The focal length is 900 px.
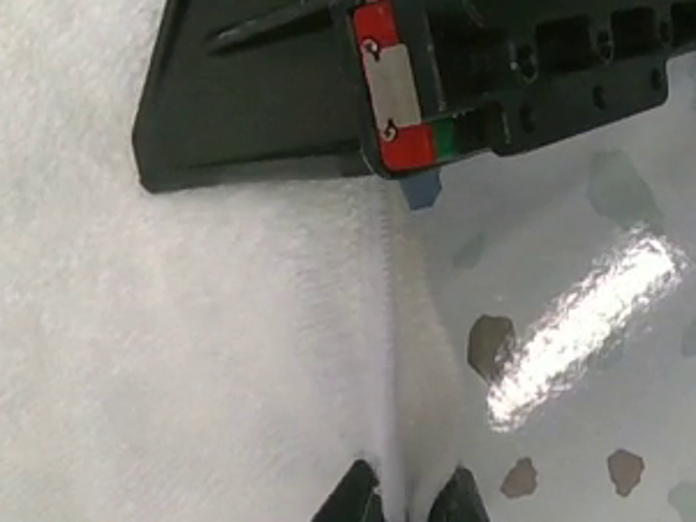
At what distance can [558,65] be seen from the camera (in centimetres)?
11.9

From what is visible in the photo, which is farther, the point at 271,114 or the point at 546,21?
the point at 271,114

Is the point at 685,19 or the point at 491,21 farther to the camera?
the point at 685,19

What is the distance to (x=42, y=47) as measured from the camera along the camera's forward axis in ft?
0.651

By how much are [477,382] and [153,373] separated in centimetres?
7.1

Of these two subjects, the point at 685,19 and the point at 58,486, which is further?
the point at 58,486

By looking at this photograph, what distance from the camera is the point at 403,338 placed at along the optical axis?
19.5 centimetres

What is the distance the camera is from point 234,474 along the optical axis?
7.94 inches

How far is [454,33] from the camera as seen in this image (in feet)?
0.342

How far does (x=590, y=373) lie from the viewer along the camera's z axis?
19.8 centimetres

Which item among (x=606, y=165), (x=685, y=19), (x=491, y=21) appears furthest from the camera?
(x=606, y=165)

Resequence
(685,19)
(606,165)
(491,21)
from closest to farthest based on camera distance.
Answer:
(491,21) → (685,19) → (606,165)

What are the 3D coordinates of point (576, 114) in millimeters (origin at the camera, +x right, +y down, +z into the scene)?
(32, -20, 125)

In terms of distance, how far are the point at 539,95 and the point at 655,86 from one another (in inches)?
1.47

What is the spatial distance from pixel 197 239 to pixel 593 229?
3.36 inches

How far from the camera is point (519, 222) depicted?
19.6 cm

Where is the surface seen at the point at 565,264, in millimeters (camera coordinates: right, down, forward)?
(48, 1, 196)

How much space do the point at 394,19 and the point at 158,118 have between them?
8.6cm

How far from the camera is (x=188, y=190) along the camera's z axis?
0.197 m

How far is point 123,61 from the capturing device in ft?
0.649

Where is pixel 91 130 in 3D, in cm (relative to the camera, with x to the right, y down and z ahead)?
(-5.3, -2.7, 19.9)

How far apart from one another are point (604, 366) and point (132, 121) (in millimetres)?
115

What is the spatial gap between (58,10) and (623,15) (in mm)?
120
